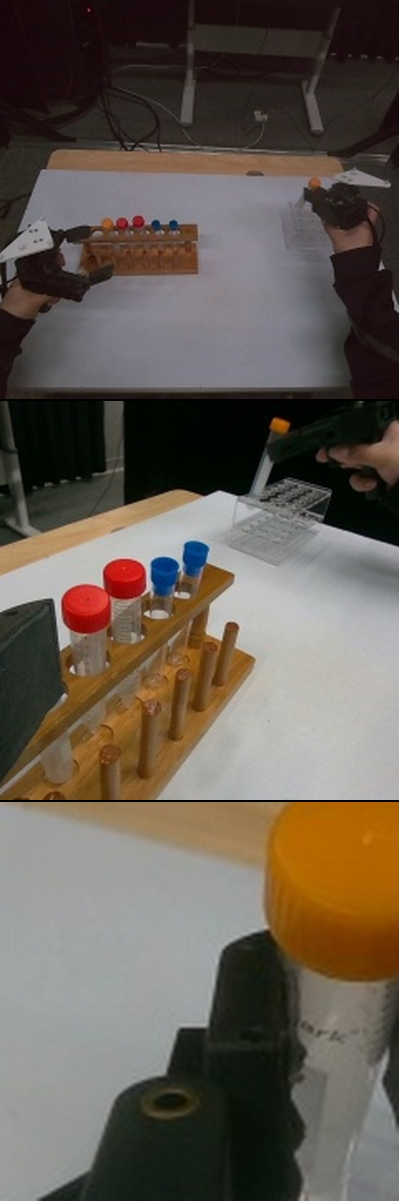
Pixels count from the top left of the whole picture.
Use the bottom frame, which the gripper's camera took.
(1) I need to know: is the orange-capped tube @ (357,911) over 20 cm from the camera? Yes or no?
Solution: No
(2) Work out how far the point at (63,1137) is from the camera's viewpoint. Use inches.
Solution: Roughly 9.7 in.
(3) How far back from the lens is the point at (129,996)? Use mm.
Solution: Roughly 284 mm from the viewpoint.
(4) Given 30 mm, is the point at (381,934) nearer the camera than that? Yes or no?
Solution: No
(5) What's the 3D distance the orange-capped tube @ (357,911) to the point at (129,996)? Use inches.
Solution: About 8.8 in, straight-line.
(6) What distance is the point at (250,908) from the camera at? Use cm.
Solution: The camera is 31.0 cm from the point at (250,908).
